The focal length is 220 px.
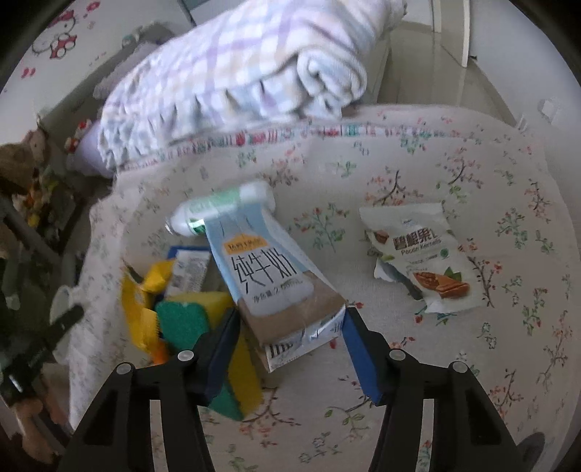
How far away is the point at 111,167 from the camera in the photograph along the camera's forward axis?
16.90 inches

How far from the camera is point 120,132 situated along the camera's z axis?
12.98 inches

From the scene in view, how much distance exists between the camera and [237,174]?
0.825ft

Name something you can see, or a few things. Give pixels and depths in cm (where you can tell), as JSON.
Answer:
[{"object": "torn pecan snack wrapper", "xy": [417, 254], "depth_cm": 15.2}, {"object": "white bottle", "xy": [225, 207]}, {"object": "pale blue milk carton", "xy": [268, 268], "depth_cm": 12.5}]

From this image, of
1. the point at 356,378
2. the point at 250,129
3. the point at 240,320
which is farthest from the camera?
the point at 250,129

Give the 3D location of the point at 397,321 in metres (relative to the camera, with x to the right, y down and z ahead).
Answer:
(0.077, 0.049, 0.147)

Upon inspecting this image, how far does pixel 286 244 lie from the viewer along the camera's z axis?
0.142 meters

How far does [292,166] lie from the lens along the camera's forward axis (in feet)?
0.747

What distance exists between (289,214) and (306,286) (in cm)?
10.3

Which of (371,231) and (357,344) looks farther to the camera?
(371,231)

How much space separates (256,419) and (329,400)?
0.060 metres

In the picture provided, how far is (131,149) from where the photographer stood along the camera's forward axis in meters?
0.373

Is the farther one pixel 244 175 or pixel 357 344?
pixel 244 175

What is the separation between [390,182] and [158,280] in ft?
0.766

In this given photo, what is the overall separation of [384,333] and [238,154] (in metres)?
0.262

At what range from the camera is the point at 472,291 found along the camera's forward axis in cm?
12.1

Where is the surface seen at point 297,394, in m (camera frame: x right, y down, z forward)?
(0.004, 0.104, 0.144)

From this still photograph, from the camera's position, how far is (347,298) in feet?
0.538
